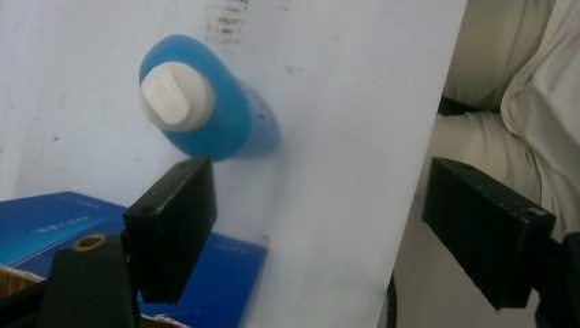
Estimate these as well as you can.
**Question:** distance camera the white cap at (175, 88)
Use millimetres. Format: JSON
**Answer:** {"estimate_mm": 130}

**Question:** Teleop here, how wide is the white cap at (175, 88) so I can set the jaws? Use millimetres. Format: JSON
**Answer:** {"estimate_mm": 31}

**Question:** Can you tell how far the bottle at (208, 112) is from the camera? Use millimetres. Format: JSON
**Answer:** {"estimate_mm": 142}

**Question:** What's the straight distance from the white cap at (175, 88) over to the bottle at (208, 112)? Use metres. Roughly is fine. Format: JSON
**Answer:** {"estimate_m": 0.02}

